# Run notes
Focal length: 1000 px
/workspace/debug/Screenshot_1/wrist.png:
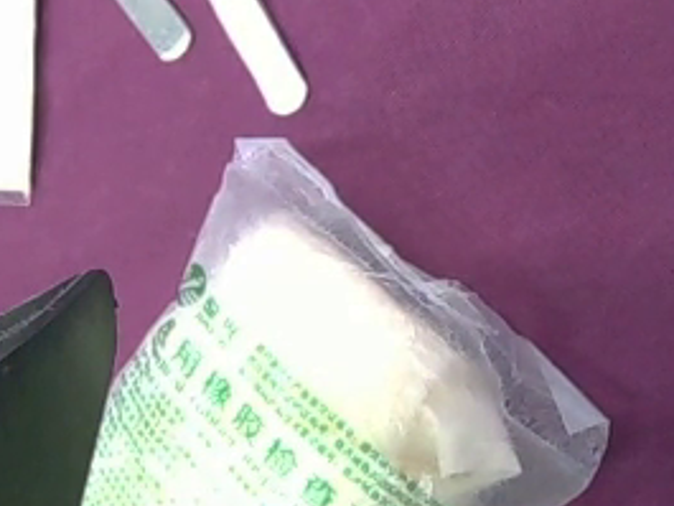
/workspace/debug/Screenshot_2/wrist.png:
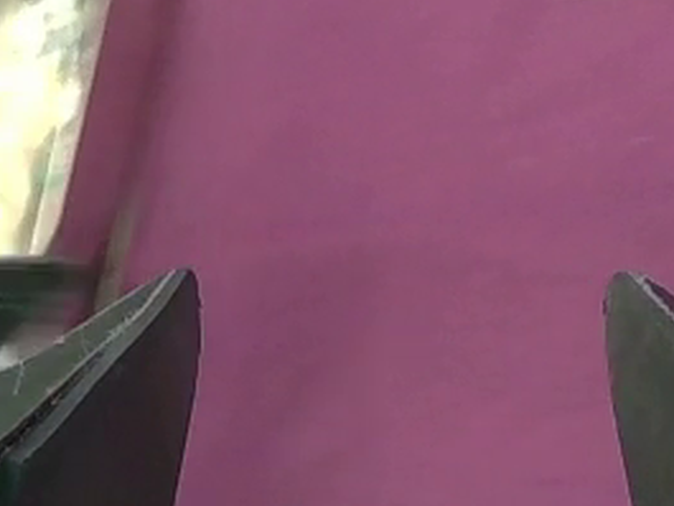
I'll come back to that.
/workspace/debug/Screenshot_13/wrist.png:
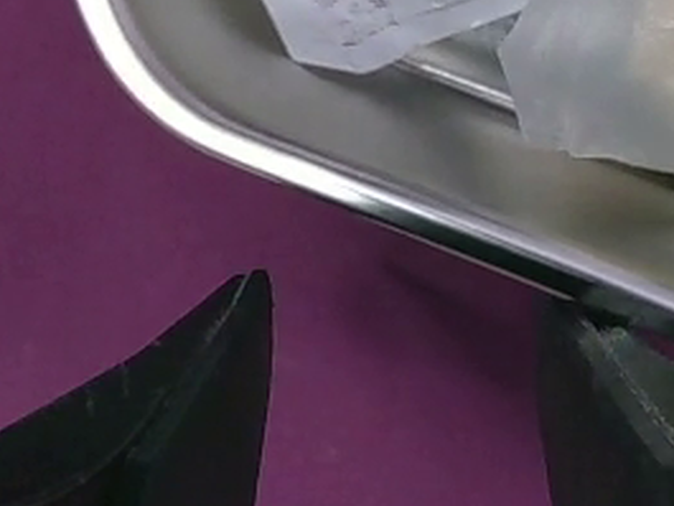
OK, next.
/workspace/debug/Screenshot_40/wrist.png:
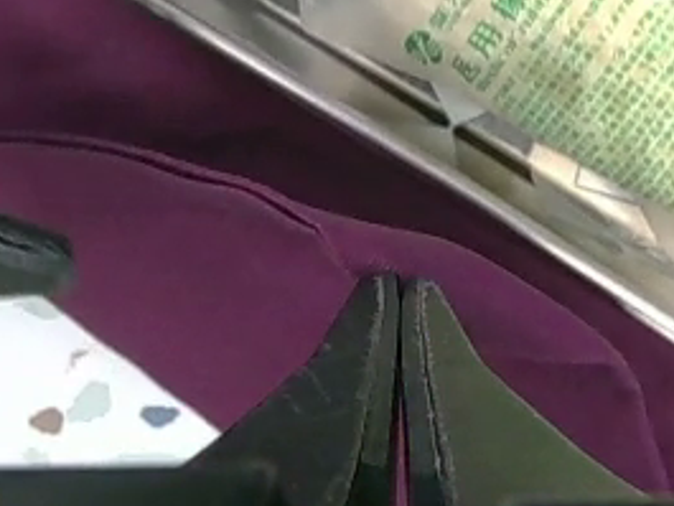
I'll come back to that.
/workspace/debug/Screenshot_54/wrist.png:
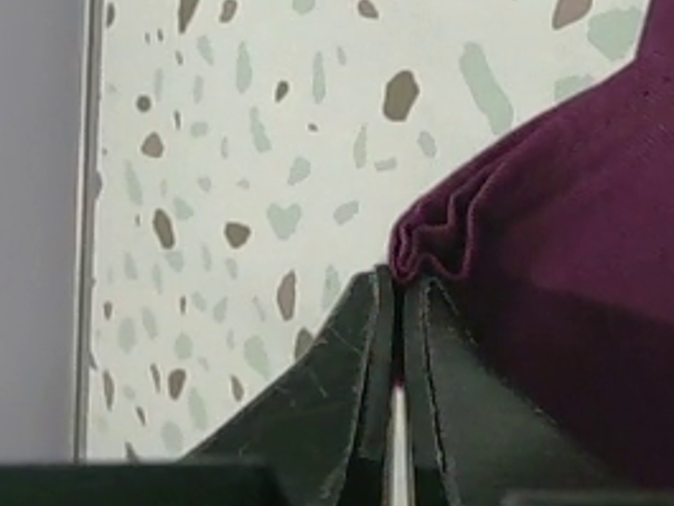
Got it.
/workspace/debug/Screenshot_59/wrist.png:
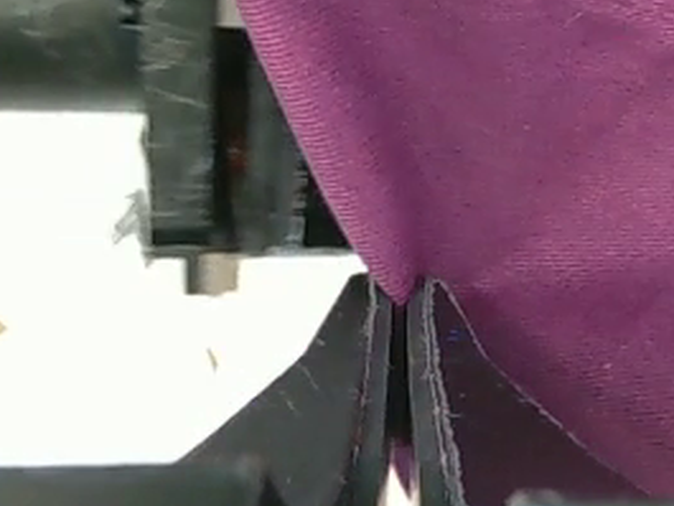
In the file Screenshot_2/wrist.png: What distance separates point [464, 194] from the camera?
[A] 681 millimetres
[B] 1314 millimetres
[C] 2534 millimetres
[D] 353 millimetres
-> [D]
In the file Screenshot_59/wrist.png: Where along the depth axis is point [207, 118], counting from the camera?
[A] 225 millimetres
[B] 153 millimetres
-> [B]
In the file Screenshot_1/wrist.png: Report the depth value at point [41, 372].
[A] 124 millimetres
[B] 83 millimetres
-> [A]
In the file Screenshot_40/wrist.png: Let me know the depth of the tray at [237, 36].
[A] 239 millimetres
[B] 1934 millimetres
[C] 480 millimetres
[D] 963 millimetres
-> [A]
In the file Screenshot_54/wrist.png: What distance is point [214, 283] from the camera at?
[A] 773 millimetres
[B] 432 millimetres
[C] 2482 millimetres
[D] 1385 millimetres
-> [B]
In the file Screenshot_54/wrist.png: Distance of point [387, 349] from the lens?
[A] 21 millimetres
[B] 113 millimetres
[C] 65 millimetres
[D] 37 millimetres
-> [B]
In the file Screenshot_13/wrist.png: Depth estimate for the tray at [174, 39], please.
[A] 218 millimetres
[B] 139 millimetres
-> [B]
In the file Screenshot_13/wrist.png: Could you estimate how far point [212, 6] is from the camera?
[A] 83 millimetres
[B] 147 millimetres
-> [B]
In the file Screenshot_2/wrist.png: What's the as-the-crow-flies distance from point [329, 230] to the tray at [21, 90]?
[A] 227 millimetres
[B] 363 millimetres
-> [A]
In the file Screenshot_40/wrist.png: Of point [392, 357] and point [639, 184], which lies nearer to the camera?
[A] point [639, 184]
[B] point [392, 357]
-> [B]
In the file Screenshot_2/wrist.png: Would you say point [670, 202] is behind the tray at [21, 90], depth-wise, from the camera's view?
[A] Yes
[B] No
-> [B]
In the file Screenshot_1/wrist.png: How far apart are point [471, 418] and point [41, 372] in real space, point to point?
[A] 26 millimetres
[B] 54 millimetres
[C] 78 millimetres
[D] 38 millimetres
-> [C]
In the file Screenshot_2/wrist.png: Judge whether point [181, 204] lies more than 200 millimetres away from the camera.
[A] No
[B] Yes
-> [B]
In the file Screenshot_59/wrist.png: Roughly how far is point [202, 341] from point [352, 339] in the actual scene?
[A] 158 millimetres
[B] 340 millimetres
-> [A]
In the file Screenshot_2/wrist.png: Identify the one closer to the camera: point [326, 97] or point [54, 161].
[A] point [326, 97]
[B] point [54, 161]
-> [A]
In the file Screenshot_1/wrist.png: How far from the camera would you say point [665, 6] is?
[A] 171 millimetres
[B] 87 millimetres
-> [A]
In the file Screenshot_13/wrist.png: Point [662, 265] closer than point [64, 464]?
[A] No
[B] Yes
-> [A]
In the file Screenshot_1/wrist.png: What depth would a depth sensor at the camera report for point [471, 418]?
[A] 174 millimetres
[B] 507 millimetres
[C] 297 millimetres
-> [A]
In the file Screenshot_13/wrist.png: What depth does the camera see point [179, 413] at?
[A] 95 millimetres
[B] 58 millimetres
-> [A]
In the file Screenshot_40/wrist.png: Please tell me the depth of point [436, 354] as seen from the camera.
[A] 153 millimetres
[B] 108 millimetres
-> [B]
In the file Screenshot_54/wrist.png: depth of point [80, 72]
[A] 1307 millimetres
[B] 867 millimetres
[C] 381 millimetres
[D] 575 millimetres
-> [D]
